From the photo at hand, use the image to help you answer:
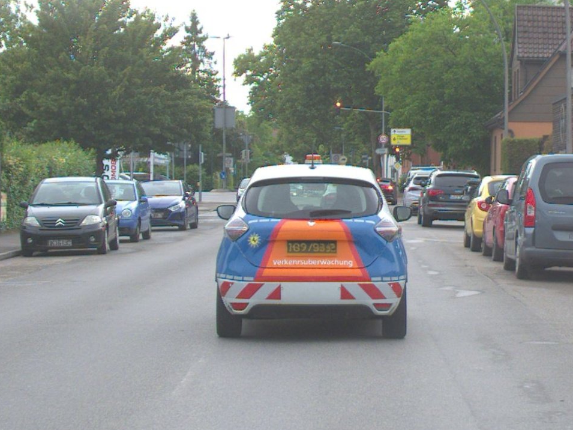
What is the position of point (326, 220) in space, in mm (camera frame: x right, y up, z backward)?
(342, -44, -17571)

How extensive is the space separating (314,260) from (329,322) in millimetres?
555

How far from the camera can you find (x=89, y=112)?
7013 centimetres

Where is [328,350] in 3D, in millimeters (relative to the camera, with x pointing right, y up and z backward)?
(353, -1138, -17384)

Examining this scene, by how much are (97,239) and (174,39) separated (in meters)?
33.3

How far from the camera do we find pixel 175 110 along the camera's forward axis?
72.4m

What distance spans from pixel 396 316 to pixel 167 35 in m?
55.1

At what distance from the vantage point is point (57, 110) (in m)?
71.0

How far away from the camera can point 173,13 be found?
7177cm

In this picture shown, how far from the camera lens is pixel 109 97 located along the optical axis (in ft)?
232

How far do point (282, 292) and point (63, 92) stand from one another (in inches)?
2153

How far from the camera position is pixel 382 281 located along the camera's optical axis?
1741 centimetres

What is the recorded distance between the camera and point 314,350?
17.4m

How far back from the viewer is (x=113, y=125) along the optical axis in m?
70.9

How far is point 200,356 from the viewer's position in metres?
16.9

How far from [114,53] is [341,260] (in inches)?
2175

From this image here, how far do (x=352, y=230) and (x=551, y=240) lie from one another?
1096cm

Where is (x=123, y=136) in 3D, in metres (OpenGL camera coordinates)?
(-5.58, 2.65, -70.52)
